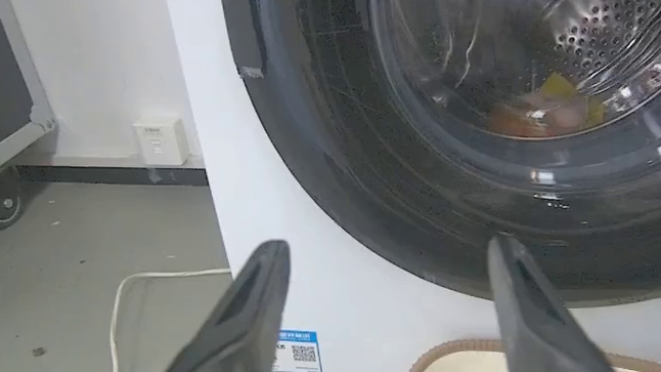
**Question:** In three-dimensional space, how far apart are the door at (564, 18) and the spot at (516, 38)? Report lengths in m.
**Answer:** 0.039 m

**Question:** Which one's nearer, the big white front-loading washing machine at (348, 295) or the door at (564, 18)?
**Answer:** The door

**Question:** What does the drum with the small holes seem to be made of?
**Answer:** It seems to be made of shiny metal.

**Question:** how far between the big white front-loading washing machine at (348, 295) and the spot at (316, 260)
Report lengths in m.
**Answer:** 0.054 m

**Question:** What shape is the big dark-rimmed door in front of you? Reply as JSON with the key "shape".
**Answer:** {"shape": "round"}

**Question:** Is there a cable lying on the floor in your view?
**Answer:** Yes, a pale one.

**Question:** What is the distance between the camera and the spot at (659, 41)? Report lengths in m.
**Answer:** 0.371 m

